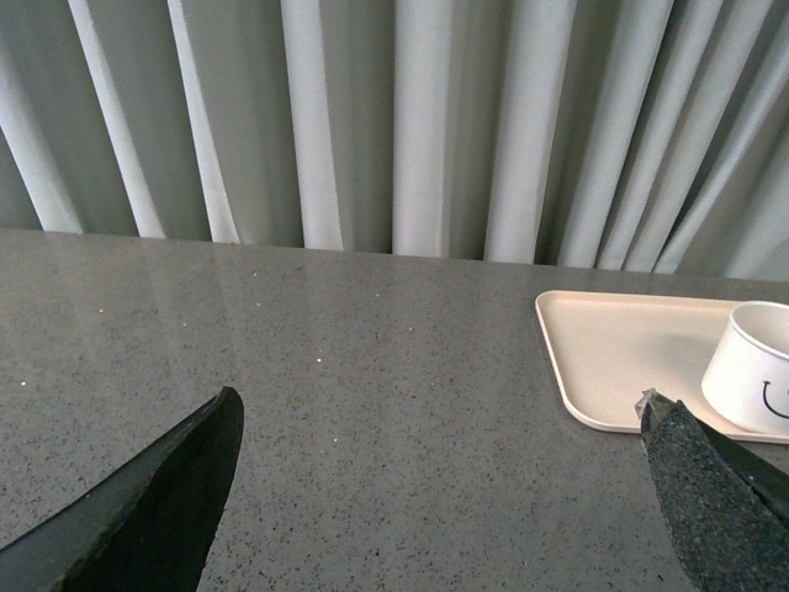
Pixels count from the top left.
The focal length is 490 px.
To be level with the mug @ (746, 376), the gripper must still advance 24 cm.
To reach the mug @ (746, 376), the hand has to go right.
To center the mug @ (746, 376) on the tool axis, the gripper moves 29 cm right and 19 cm down.
